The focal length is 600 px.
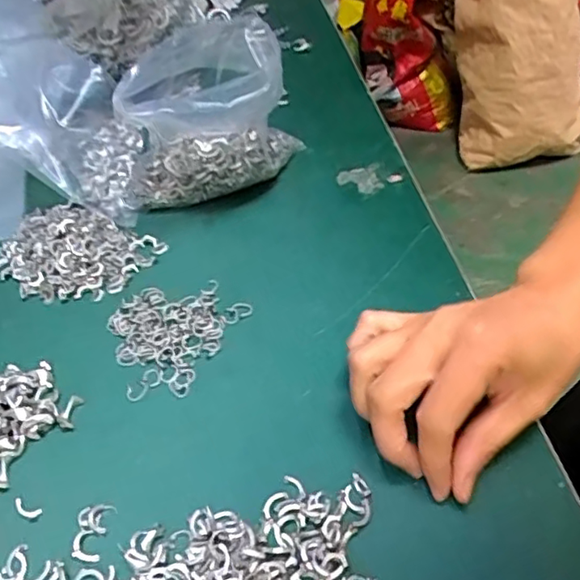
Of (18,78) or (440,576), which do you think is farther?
(18,78)

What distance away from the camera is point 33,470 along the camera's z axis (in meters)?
0.30

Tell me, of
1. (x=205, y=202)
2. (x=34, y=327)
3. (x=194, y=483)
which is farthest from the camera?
(x=205, y=202)

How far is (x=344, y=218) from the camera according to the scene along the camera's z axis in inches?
16.11

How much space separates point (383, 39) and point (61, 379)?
1.55m

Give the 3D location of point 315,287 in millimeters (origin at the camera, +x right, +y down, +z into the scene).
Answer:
(15, -1, 365)

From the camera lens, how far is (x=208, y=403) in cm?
31.9

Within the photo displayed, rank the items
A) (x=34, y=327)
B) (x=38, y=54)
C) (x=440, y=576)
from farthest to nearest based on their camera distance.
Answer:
(x=38, y=54), (x=34, y=327), (x=440, y=576)

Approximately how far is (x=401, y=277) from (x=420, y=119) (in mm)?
1548

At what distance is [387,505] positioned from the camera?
0.27 m

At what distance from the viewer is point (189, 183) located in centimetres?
41.6

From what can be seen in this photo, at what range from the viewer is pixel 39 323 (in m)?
0.37

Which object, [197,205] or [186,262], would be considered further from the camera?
[197,205]

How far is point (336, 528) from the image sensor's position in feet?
0.86

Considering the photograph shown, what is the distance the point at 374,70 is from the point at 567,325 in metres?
1.61

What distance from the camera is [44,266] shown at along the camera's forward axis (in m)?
0.39

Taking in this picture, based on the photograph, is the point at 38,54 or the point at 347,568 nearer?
the point at 347,568

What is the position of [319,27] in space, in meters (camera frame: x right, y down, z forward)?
(0.029, -0.263, 0.606)

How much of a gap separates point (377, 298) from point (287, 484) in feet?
0.42

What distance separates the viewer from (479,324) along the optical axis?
25.2cm

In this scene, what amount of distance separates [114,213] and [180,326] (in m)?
0.13

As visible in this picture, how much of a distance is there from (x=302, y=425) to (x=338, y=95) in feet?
1.03

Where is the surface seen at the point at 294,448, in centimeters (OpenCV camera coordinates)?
(0.2, 7.9, 29.6)
